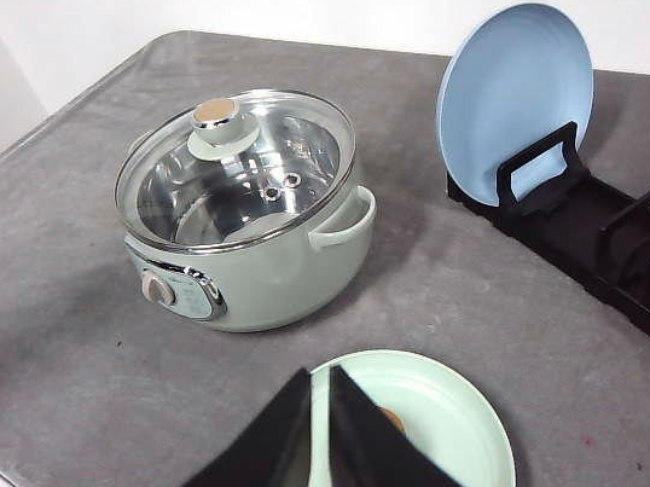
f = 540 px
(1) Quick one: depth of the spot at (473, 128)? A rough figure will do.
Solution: Around 57 cm.
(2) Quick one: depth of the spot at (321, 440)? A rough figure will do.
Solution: Around 46 cm.
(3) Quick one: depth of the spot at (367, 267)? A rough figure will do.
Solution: Around 59 cm.
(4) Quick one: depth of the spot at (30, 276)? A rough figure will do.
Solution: Around 68 cm.
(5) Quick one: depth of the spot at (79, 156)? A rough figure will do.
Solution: Around 85 cm.
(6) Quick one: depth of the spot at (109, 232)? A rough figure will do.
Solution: Around 71 cm.
